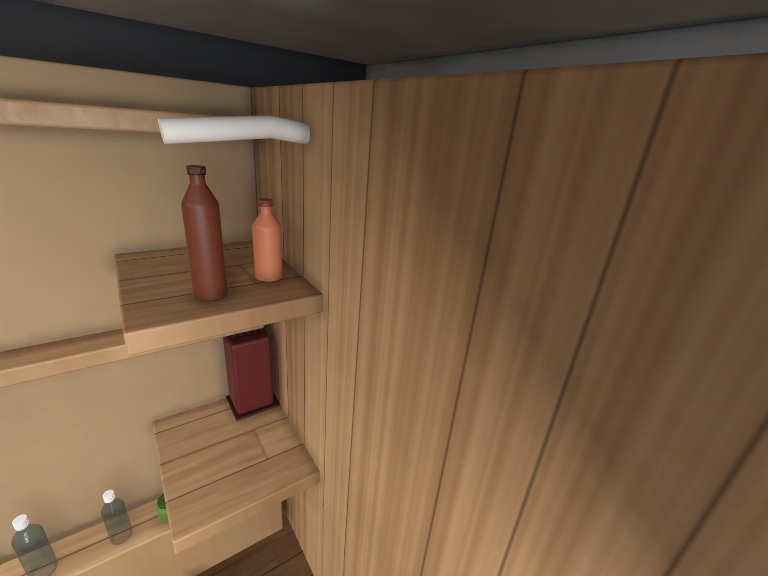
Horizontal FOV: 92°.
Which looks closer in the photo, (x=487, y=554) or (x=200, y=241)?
(x=487, y=554)

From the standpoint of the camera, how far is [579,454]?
40.4 centimetres

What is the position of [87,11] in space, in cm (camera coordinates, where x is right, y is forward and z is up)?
(-99.8, 124.4, 93.0)

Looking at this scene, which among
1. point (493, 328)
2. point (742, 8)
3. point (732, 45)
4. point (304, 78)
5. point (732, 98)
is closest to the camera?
point (732, 98)

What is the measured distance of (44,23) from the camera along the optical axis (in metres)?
1.200

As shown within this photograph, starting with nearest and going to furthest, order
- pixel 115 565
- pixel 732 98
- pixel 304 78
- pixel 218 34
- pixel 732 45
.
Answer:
pixel 732 98
pixel 732 45
pixel 115 565
pixel 218 34
pixel 304 78

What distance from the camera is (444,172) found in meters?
0.497

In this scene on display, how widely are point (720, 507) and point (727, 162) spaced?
278mm

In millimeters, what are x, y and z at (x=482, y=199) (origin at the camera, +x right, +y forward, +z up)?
(121, 453, 109)

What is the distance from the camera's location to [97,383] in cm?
111.3

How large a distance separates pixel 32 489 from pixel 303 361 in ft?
3.016

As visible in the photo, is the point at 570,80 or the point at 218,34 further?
the point at 218,34

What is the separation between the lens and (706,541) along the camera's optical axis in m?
0.319

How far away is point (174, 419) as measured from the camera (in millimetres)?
1272

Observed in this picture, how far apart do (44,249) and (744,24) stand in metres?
1.675

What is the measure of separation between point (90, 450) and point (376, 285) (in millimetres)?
1165

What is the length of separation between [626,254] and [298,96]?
74.6 cm

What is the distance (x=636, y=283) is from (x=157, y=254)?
1116mm

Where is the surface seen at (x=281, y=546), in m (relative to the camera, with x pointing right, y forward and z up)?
(-0.596, 2.148, -1.502)

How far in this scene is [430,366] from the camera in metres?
0.594

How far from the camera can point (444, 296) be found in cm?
53.9

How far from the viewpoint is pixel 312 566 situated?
1392 millimetres

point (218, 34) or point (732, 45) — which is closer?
point (732, 45)
